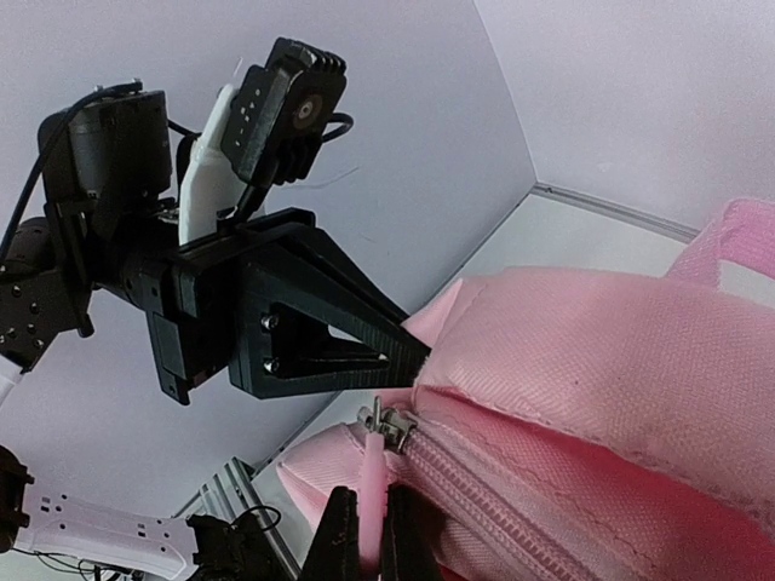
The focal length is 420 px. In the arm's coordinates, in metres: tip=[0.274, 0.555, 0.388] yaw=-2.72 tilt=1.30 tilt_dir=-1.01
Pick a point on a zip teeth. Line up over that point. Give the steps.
Zip teeth: at (484, 508)
Where the gripper would land: (388, 499)
Offset right in the picture: about 0.025 m
Offset up in the picture: about -0.009 m
Picture right, in the arm's axes = (cos(yaw), sin(yaw)) = (cos(-2.72), sin(-2.72)) = (-0.912, -0.409)
Picture up, in the arm's axes = (-sin(yaw), cos(yaw)) = (0.409, -0.912)
Move = offset right * picture right + offset up * picture up = 0.025 * (-0.912, -0.409) + (-0.009) * (0.409, -0.912) = (-0.026, -0.002) m
New position = tip + move = (0.274, 0.555) + (-0.026, -0.002) = (0.248, 0.553) m
Distance to move = sqrt((-0.026)^2 + (-0.002)^2) = 0.026 m
Lined up already (within 0.02 m)? 0.026 >= 0.02, so no
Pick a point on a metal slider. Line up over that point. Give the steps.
Metal slider: at (390, 424)
Where the gripper would land: (388, 499)
Offset right in the picture: about 0.008 m
Offset up in the picture: about 0.013 m
Picture right, in the arm's axes = (cos(yaw), sin(yaw)) = (cos(-2.72), sin(-2.72)) = (-0.912, -0.409)
Picture up, in the arm's axes = (-sin(yaw), cos(yaw)) = (0.409, -0.912)
Move = offset right * picture right + offset up * picture up = 0.008 * (-0.912, -0.409) + 0.013 * (0.409, -0.912) = (-0.002, -0.015) m
New position = tip + move = (0.274, 0.555) + (-0.002, -0.015) = (0.272, 0.540) m
Distance to move = sqrt((-0.002)^2 + (-0.015)^2) = 0.015 m
Lined up already (within 0.02 m)? 0.015 < 0.02, so yes
